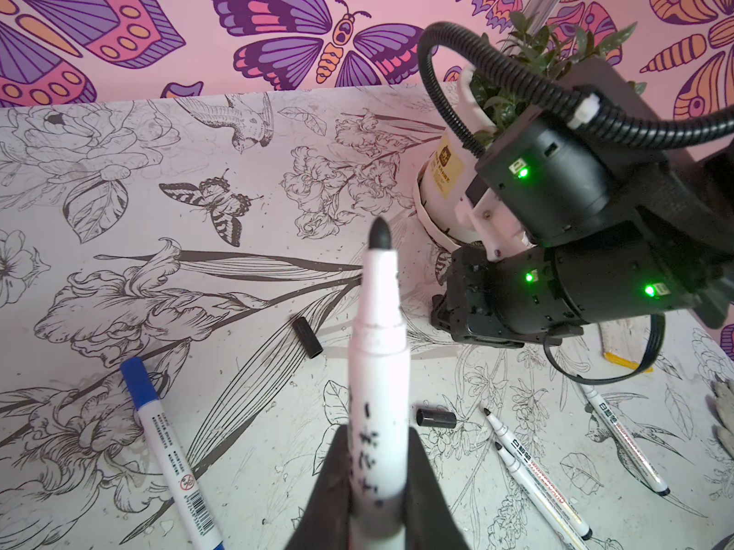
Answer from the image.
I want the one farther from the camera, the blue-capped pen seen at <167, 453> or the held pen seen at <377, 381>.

blue-capped pen

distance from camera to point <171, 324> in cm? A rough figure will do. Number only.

26

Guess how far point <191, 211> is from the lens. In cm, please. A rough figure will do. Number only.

31

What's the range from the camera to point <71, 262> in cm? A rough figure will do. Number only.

26

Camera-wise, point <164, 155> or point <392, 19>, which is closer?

point <164, 155>

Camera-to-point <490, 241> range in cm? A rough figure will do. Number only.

26

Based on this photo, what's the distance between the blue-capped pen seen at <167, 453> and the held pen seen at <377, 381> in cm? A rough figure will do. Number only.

22

